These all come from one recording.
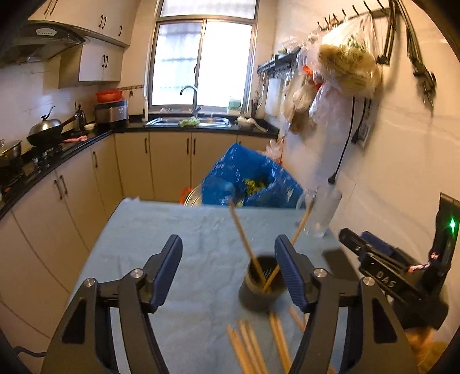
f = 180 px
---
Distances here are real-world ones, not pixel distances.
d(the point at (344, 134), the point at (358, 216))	32 centimeters
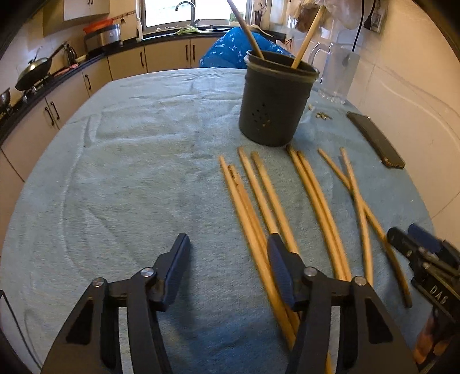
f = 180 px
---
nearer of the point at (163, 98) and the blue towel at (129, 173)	The blue towel at (129, 173)
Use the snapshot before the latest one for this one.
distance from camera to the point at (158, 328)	23 centimeters
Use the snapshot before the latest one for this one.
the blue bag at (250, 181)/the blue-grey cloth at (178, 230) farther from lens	The blue bag
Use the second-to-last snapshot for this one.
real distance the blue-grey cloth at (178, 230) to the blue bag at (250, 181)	50 centimeters
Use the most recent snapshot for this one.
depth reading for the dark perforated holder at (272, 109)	16 centimeters
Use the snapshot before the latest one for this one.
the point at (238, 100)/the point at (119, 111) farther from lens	The point at (238, 100)
